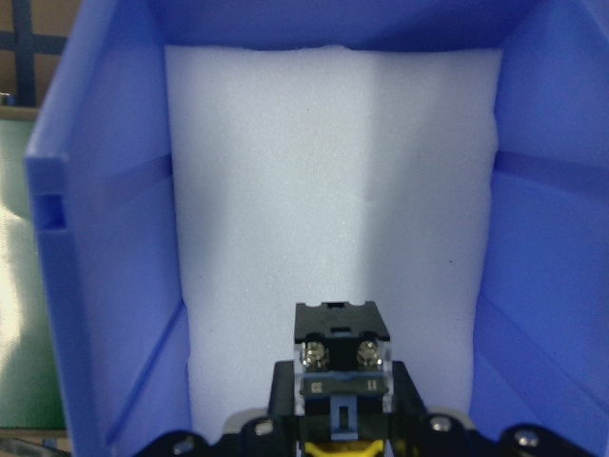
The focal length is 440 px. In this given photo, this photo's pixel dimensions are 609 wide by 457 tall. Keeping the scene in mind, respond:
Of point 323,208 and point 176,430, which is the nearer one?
point 176,430

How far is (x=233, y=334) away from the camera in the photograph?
25.2 centimetres

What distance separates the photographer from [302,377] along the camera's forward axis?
5.36 inches

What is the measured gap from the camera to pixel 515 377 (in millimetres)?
228

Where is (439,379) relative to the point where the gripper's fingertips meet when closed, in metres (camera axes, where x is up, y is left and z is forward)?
(-0.034, -0.069, 0.110)

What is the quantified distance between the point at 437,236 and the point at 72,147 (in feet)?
0.61

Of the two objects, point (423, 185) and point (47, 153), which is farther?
point (423, 185)

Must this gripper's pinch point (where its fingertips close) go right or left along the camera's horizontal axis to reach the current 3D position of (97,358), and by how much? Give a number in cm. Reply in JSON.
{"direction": "left", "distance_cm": 8.3}

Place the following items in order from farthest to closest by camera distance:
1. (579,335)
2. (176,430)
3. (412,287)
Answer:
(412,287), (579,335), (176,430)

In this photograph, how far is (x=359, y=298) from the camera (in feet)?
0.82

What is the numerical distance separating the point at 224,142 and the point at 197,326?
10.4cm

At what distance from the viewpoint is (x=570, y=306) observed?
186mm

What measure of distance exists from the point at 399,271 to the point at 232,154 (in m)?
0.11

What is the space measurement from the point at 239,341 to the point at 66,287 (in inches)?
5.06

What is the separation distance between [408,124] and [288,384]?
5.84 inches

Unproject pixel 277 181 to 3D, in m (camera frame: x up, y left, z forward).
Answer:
(0.025, 0.015, 0.233)

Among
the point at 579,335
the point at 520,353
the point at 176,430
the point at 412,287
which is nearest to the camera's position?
the point at 176,430

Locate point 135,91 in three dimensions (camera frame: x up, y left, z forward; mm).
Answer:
(56, 70, 180)

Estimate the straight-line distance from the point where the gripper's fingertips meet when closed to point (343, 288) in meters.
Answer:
0.09

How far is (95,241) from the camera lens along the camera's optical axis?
5.88 inches

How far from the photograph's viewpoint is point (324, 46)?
0.715ft

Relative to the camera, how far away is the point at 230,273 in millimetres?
244

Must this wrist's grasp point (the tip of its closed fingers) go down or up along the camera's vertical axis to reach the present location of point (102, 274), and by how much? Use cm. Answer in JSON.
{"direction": "up", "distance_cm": 4.2}

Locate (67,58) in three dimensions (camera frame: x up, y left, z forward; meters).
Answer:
(0.055, 0.078, 0.143)

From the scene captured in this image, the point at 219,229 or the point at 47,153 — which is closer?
the point at 47,153

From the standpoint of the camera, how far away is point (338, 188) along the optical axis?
235mm
